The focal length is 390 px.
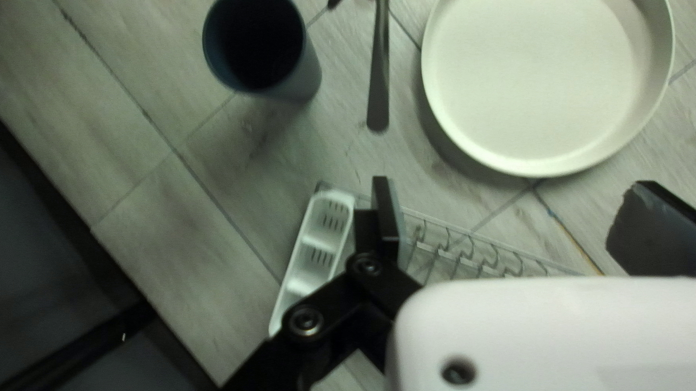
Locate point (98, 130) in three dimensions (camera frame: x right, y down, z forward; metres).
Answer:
(-0.324, -0.085, 0.512)

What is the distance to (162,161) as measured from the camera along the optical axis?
50.5 centimetres

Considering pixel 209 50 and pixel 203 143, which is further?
pixel 203 143

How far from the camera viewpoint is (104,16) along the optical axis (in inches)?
19.44

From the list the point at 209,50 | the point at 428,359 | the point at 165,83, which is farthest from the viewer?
the point at 165,83

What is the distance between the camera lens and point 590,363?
6.5cm

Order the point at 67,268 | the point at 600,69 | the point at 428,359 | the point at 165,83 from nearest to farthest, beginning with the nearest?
the point at 428,359 → the point at 600,69 → the point at 165,83 → the point at 67,268

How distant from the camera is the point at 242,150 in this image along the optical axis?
1.605 ft

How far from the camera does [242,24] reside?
1.224 feet

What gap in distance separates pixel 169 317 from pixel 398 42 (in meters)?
0.46

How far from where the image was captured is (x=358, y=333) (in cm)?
10.5

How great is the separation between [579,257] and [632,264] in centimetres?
35.8

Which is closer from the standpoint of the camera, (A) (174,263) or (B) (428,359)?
(B) (428,359)

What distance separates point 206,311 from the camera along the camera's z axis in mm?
520

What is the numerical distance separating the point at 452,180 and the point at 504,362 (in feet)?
1.35

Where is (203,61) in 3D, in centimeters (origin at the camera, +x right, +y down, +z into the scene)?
(-17.5, -16.6, 48.3)

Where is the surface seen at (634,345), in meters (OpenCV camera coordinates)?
(0.050, 0.026, 0.068)

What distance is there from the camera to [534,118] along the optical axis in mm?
441

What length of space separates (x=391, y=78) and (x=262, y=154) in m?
0.18

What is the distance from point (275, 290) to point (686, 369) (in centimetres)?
47.2

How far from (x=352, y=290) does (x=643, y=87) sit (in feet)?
1.55

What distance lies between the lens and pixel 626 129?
420mm

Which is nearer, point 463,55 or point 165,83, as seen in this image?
point 463,55
